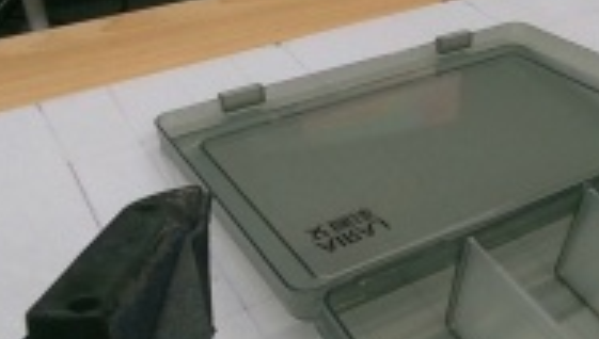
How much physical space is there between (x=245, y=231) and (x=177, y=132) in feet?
0.23

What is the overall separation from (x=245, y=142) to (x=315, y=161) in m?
0.03

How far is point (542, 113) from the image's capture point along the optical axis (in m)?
0.31

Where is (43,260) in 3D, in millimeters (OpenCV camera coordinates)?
(-89, 32, 248)

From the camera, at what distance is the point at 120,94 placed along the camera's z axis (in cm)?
32.9

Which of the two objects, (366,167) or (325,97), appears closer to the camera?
(366,167)

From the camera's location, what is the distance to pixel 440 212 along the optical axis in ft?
0.86

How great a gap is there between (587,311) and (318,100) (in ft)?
0.48

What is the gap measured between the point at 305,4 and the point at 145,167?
18.4 centimetres

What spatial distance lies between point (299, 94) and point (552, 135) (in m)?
0.11

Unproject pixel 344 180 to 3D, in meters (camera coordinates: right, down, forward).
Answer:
(0.018, 0.005, 0.273)

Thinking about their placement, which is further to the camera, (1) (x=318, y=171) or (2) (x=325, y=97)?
(2) (x=325, y=97)

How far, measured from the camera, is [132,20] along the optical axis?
0.42 meters

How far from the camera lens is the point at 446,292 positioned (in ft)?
0.71

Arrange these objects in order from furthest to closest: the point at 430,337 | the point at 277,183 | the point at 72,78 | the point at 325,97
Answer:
the point at 72,78, the point at 325,97, the point at 277,183, the point at 430,337

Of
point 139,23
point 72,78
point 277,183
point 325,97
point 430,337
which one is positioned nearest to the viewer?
point 430,337

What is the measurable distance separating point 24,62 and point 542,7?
292 mm

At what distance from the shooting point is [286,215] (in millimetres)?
251

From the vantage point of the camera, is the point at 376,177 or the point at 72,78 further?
the point at 72,78

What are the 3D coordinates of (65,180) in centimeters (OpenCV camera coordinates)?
(-9.2, 0.5, 28.2)

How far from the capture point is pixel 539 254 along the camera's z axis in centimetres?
24.1

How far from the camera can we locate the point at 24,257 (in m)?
0.25

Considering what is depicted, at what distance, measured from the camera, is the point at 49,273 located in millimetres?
243
